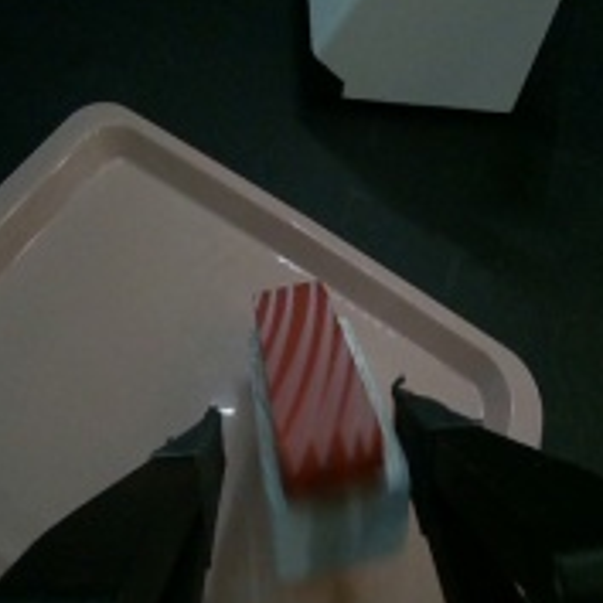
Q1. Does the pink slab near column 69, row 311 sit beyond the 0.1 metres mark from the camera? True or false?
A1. true

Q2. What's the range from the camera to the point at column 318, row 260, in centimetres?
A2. 20.7 centimetres

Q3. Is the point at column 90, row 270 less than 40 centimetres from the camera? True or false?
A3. true

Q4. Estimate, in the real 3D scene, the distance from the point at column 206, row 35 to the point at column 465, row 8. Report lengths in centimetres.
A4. 11.9 centimetres

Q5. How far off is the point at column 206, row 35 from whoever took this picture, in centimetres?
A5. 26.0 centimetres

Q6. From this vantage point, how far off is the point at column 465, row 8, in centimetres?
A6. 21.6 centimetres

